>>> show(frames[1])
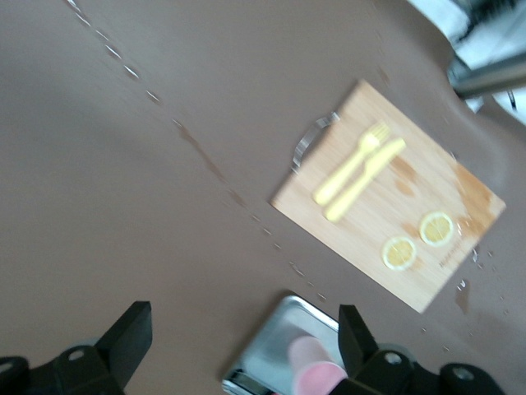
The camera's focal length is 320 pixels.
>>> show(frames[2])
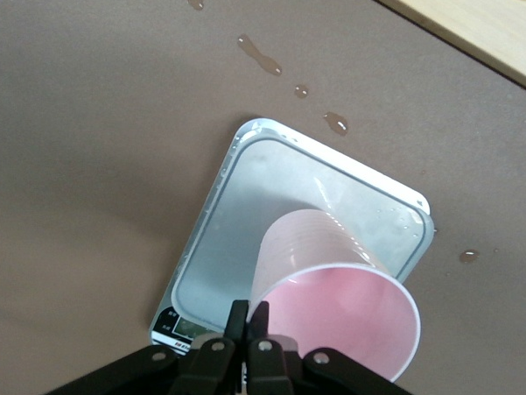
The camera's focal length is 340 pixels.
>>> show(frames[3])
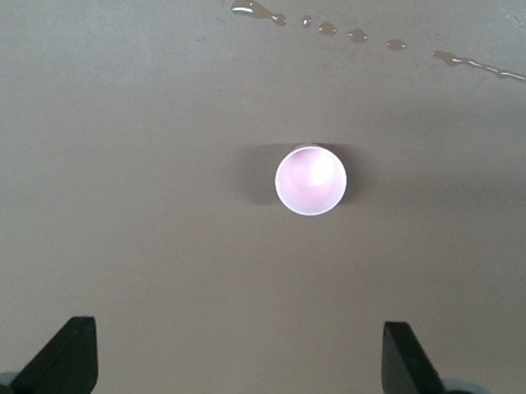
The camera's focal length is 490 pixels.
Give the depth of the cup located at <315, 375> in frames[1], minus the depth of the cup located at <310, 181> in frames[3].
-6.8 inches
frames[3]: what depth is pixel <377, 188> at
24.0 inches
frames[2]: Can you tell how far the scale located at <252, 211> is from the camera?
8.6 inches
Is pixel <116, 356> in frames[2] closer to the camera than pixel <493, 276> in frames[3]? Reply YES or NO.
YES
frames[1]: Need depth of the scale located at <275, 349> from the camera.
20.2 inches
